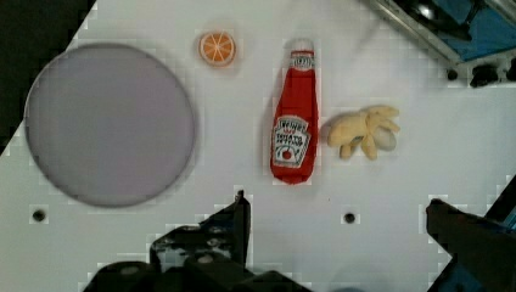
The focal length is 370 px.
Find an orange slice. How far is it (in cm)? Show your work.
Location: (217, 50)
Edges: (198, 49), (235, 49)
Size in the image = 235 - 198 = 37 px
Physical size: about 4.6 cm
Depth = focal length * physical size / size in the image = 370 * 4.6 / 37 = 46.0 cm
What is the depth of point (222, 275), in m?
0.095
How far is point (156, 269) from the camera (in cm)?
10.0
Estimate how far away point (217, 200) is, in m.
0.484
